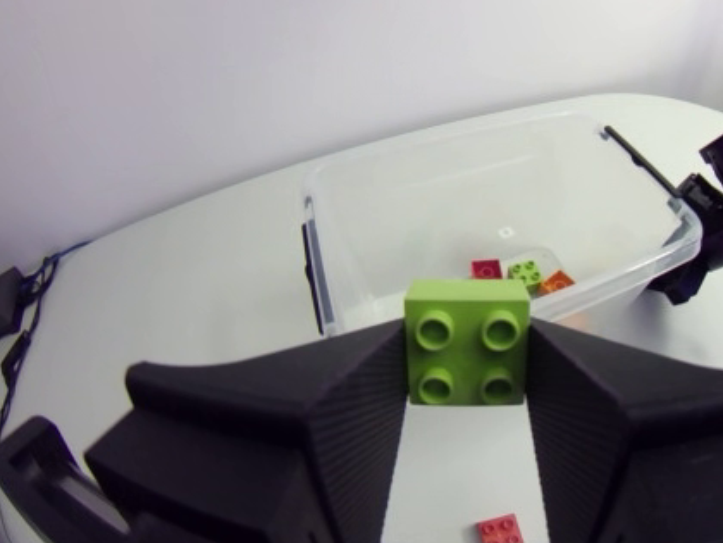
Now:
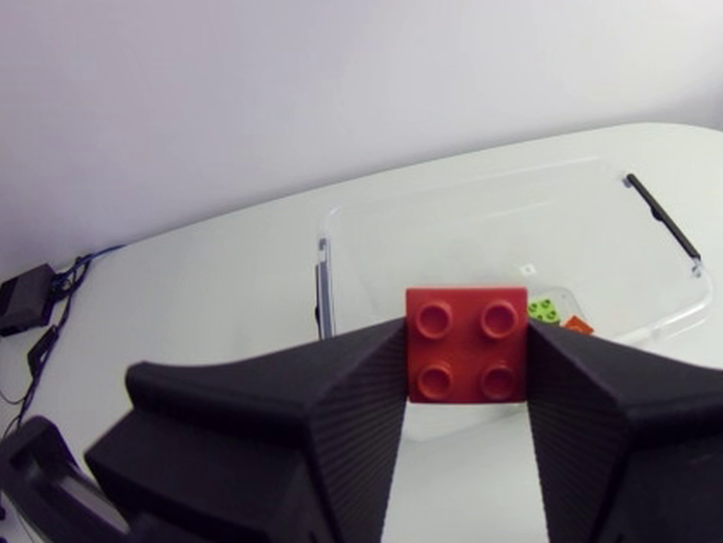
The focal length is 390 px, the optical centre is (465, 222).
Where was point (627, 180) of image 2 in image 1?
[605, 132]
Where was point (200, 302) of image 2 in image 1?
[177, 288]
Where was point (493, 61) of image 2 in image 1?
[461, 32]
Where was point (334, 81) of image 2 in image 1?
[305, 56]
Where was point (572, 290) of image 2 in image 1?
[552, 248]
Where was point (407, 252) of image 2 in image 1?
[391, 212]
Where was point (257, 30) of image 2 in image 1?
[229, 6]
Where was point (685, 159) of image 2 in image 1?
[652, 124]
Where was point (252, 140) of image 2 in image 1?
[223, 120]
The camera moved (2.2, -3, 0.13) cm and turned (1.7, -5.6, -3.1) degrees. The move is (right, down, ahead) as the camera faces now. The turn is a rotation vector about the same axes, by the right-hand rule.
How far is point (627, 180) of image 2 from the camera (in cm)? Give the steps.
In image 1: (605, 132)
Lens distortion: too large to triangulate
Depth by eye ≈ 33.6 cm
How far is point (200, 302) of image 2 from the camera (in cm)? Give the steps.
In image 1: (177, 288)
Lens distortion: too large to triangulate
Depth by eye ≈ 45.2 cm
